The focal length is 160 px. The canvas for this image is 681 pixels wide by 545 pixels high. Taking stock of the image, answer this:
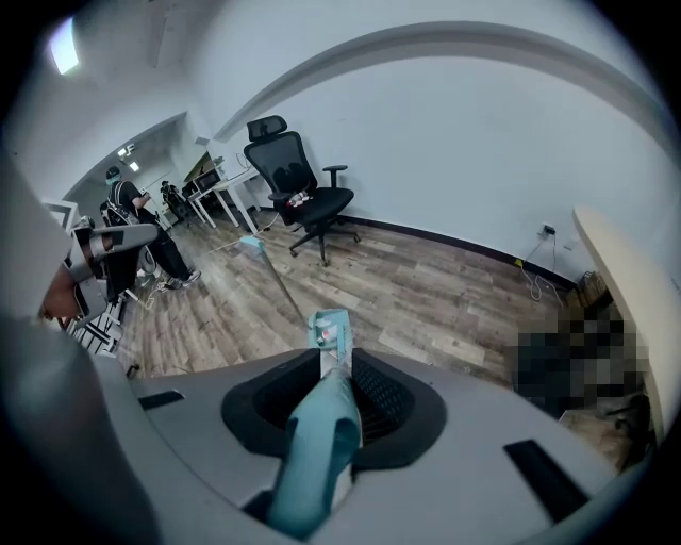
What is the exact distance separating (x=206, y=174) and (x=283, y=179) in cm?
160.1

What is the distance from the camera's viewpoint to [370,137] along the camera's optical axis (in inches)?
38.32

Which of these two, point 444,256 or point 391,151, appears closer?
point 391,151

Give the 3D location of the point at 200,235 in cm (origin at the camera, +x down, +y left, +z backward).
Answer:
(-75.8, 302.1, -283.6)

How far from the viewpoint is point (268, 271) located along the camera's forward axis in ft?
4.79

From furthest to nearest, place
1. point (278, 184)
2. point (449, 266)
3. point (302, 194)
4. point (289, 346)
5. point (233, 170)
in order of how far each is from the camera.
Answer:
point (233, 170), point (302, 194), point (278, 184), point (449, 266), point (289, 346)

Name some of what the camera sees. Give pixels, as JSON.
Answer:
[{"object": "slim plastic broom handle", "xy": [319, 446]}]

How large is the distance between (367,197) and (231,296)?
157.6cm

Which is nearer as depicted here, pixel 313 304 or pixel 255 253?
pixel 313 304

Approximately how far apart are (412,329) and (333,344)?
45.8 cm

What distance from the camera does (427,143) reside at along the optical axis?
79.6 centimetres

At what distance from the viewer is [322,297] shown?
1.14 m

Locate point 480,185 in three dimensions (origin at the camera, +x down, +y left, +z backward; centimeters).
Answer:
(-55.1, -91.8, -77.1)

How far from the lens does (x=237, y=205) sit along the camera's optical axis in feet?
5.94

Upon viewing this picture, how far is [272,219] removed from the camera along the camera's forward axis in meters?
2.27

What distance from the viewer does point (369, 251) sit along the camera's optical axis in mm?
1358

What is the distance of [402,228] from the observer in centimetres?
139.6

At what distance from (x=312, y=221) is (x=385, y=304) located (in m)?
0.74
